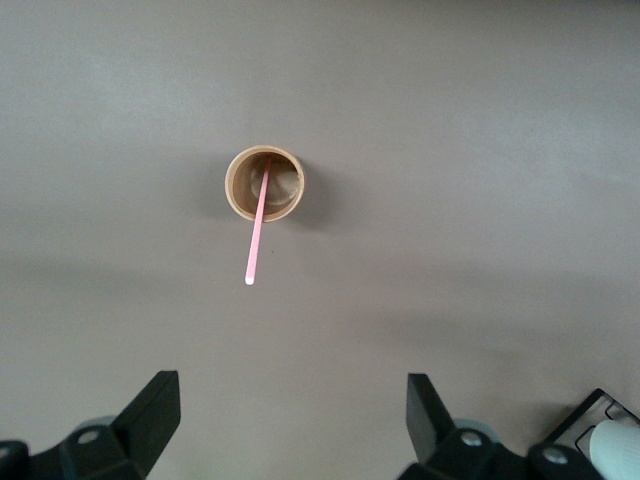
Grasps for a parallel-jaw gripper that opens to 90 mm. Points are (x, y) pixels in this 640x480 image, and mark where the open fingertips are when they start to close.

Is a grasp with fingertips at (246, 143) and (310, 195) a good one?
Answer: Yes

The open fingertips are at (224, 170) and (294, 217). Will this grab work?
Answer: Yes

